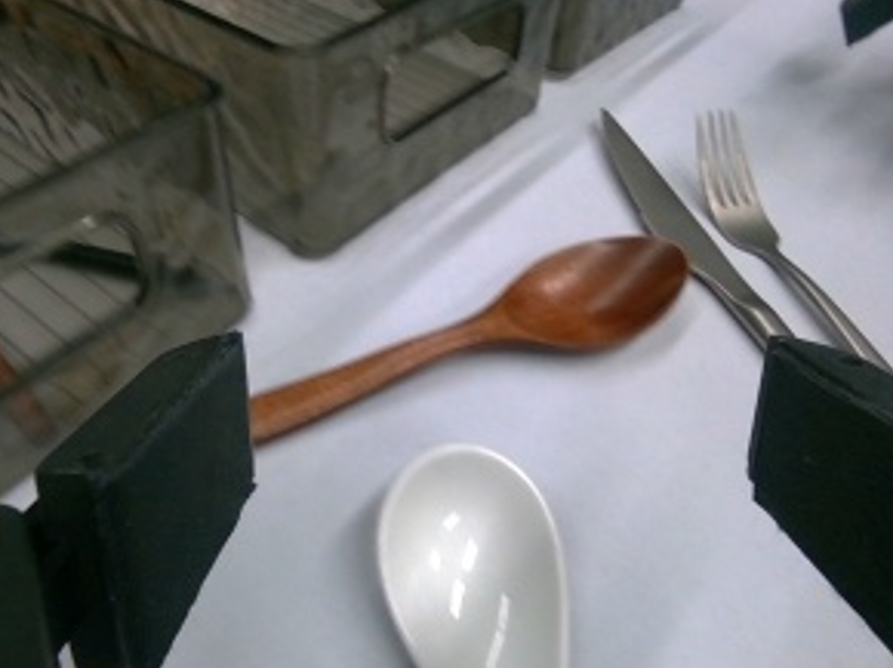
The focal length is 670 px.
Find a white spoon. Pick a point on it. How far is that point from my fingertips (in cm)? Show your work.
Where the fingertips would meet: pixel (500, 373), depth ≈ 11.4 cm
White spoon: pixel (472, 571), depth ≈ 15.4 cm
Forward = object depth - fingertip depth = 15.4 - 11.4 = 4.0 cm
Right of the fingertips ≈ -0.3 cm
Down from the fingertips ≈ 4.8 cm
Total distance = √(forward² + right² + down²) = √(4.0² + (-0.3)² + 4.8²) = 6.3 cm
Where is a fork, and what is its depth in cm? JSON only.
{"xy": [740, 213], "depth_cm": 26.8}
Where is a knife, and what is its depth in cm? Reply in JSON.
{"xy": [663, 213], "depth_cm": 26.0}
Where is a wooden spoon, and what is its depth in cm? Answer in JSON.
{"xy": [595, 290], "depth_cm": 21.7}
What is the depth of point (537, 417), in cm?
19.9
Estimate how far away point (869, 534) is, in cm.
7.5
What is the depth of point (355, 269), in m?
0.234
